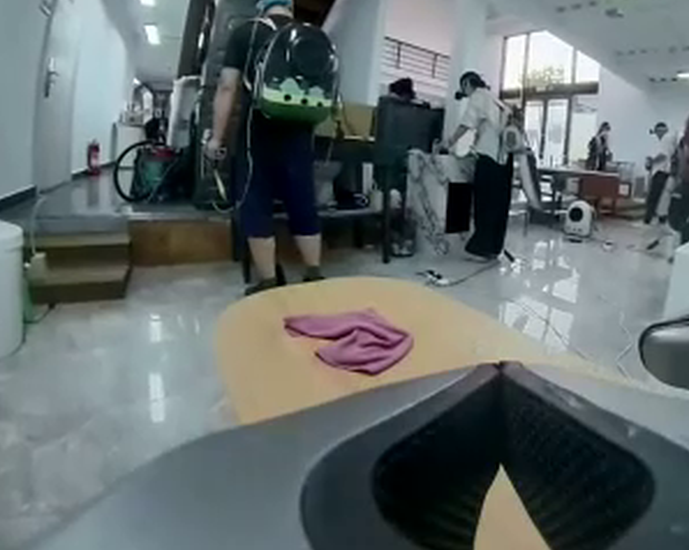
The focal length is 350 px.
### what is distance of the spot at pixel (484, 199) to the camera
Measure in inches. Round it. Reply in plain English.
The spot at pixel (484, 199) has a depth from the camera of 92 inches.

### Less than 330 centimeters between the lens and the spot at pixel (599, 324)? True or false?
true

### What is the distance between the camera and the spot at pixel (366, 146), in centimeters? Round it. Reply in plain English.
The distance between the lens and the spot at pixel (366, 146) is 215 centimeters.

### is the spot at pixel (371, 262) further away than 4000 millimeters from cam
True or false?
false

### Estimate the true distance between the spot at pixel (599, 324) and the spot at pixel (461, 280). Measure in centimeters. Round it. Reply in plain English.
A string stretched from the spot at pixel (599, 324) to the spot at pixel (461, 280) would measure 89 centimeters.

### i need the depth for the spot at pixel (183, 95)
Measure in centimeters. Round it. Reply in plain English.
In this image, the depth of the spot at pixel (183, 95) is roughly 301 centimeters.

